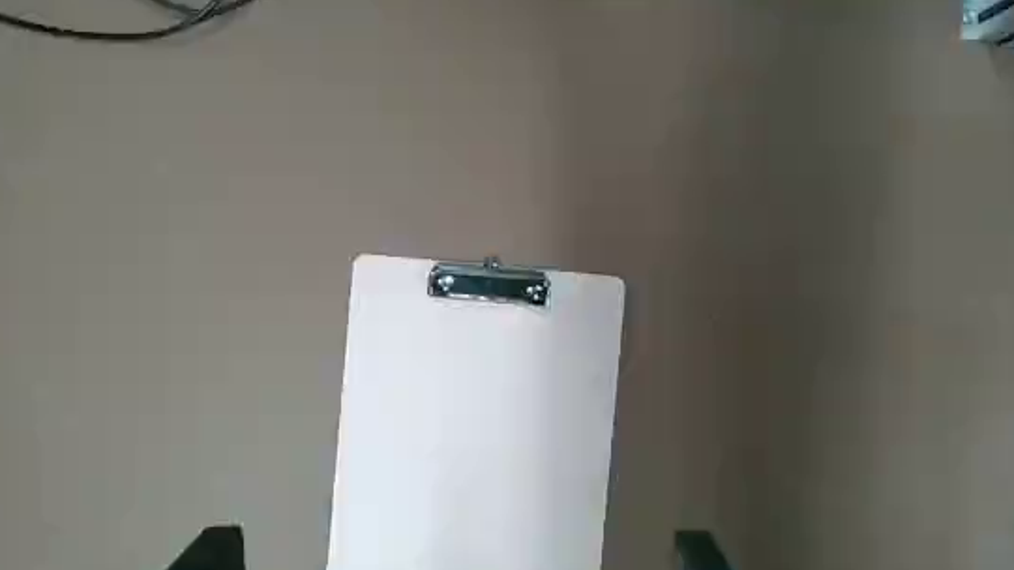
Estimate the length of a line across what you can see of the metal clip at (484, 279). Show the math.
Real size ≈ 9.7 cm
Edge pixels: (430, 274), (549, 285)
Apparent size = sqrt((549 - 430)^2 + (285 - 274)^2) = 120 px
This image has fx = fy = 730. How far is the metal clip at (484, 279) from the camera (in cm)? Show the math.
Depth = focal length * real size / apparent size = 730 * 9.7 / 120 = 59.0 cm
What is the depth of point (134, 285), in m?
0.58
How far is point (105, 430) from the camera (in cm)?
58.1
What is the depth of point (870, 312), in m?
0.61
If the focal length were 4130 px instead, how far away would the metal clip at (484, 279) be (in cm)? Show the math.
Depth = focal length * real size / apparent size = 4130 * 9.7 / 120 = 333.8 cm
